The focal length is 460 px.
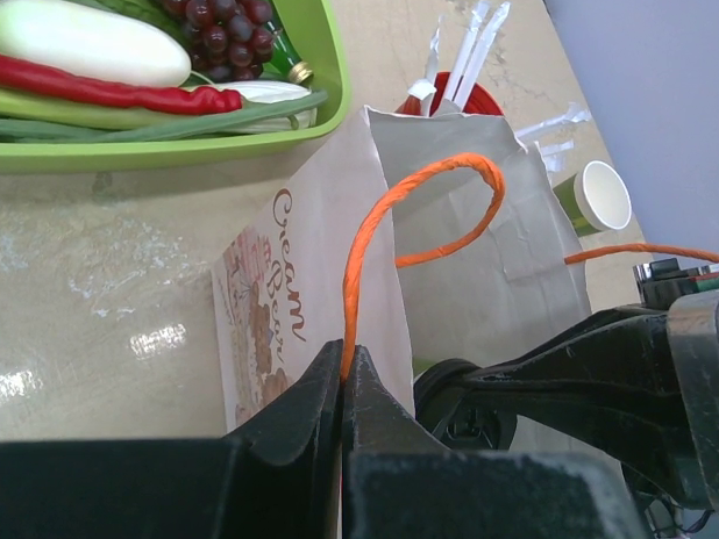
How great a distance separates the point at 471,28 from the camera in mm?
360

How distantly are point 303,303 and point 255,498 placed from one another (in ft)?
0.567

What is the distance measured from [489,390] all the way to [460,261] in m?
0.116

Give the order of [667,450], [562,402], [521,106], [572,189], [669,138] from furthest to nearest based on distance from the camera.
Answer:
[669,138] → [521,106] → [572,189] → [562,402] → [667,450]

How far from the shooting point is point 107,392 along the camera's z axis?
347mm

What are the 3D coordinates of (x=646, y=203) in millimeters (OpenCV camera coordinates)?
(510, -117, 788)

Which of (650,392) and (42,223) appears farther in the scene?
(42,223)

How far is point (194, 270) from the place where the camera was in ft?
1.314

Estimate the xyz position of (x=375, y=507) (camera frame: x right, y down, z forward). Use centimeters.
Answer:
(0.1, 1.6, 3.1)

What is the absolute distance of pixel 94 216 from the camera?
375 mm

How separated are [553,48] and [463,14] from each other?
202 mm

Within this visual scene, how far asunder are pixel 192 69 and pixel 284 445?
40.1 cm

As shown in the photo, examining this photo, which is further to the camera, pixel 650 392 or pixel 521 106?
pixel 521 106

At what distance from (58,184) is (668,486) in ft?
1.414

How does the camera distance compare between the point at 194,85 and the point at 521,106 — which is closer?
the point at 194,85

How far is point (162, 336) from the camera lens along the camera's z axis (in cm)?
37.5

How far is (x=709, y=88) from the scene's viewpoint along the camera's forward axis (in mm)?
678

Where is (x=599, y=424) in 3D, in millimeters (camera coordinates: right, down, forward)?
(84, 54, 154)

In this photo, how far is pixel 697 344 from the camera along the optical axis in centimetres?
11.2

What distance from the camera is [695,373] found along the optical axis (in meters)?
0.113

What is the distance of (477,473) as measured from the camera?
3.2 centimetres

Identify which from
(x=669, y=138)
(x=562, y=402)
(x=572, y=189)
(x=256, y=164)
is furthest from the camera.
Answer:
(x=669, y=138)

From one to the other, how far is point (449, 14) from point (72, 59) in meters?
0.525
